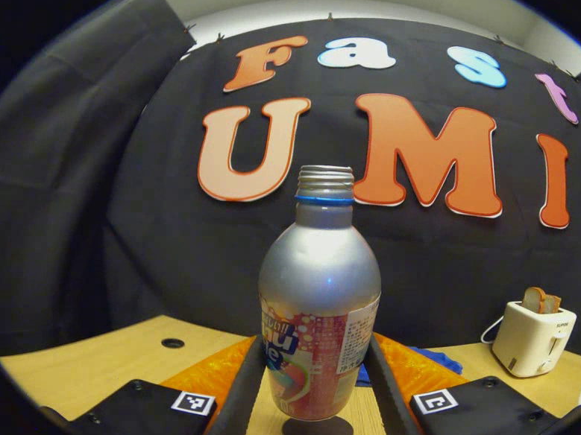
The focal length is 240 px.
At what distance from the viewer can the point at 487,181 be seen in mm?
421

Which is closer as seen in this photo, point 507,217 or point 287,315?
point 287,315

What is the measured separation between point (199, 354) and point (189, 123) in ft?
2.39

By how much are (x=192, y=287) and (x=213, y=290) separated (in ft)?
0.21

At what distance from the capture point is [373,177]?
1.551ft

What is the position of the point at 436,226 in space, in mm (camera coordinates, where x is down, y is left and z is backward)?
(16, -312, -442)

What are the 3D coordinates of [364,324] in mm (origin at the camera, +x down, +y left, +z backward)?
(55, -33, -95)

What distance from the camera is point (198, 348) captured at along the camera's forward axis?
421 millimetres

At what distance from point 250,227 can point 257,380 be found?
439 mm

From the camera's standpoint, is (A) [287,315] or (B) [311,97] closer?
(A) [287,315]

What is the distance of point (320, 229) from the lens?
0.333 feet

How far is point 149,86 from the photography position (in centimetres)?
74.7

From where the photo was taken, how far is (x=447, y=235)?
43.8 centimetres

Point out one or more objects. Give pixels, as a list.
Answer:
- desk [115, 364]

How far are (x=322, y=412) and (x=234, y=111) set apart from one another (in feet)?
2.46

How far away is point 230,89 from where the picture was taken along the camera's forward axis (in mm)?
675

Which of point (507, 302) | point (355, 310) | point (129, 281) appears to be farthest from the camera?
point (129, 281)

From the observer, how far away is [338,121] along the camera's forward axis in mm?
522
